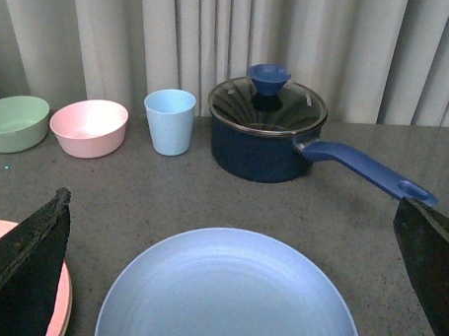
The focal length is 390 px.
Input: What is the separation between the fingertips and the long handle, in m? Leave out the unit.
Output: 0.369
